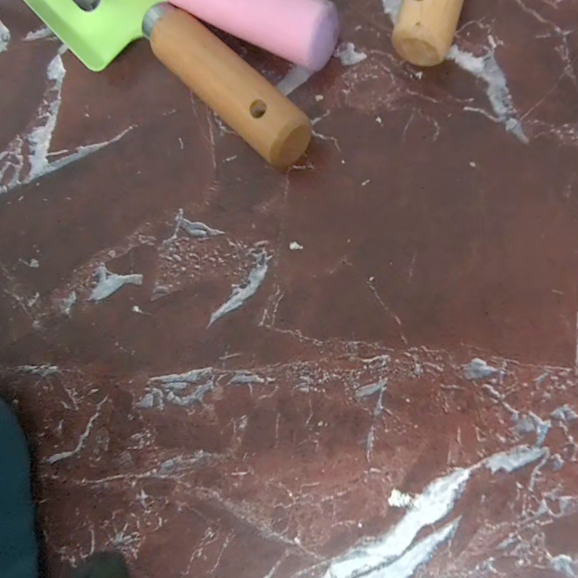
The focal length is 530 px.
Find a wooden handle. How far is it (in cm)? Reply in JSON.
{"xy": [265, 118], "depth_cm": 20.2}
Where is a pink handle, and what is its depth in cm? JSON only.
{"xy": [269, 14], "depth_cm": 21.0}
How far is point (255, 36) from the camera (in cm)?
21.5
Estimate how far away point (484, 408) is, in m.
0.198
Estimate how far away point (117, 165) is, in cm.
24.2
